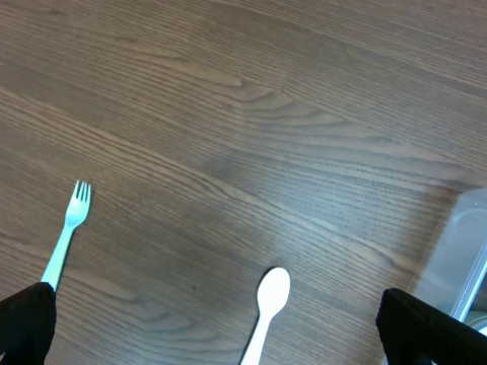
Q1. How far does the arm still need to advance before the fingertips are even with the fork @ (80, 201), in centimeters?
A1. 26.9 centimeters.

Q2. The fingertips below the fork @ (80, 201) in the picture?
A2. Yes.

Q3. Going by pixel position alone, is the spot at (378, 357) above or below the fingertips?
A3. In the picture, the spot at (378, 357) is below the fingertips.

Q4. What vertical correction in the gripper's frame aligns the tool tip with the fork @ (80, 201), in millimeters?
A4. For the arm to point straight at the fork @ (80, 201), its up/down shift in the gripper's own frame is 118 millimeters down.

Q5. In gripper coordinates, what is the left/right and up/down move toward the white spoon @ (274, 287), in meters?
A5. It's 0.060 meters to the right and 0.190 meters down.

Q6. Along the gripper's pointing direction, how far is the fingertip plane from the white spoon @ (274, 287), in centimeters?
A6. 20.5 centimeters.

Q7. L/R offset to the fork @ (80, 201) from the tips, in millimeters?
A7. From here, 166 millimeters to the left.

